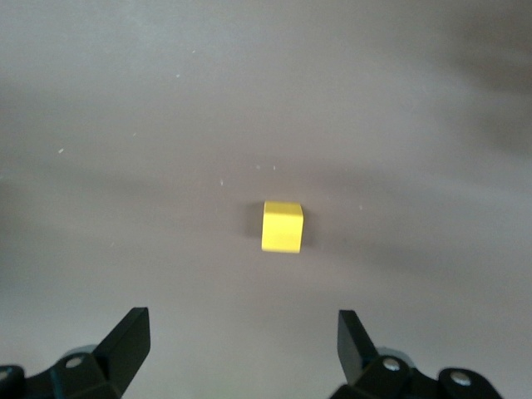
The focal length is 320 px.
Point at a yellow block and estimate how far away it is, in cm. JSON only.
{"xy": [283, 216], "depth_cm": 39.8}
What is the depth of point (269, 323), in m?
0.511
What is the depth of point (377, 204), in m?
0.442
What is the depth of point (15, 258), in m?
0.488
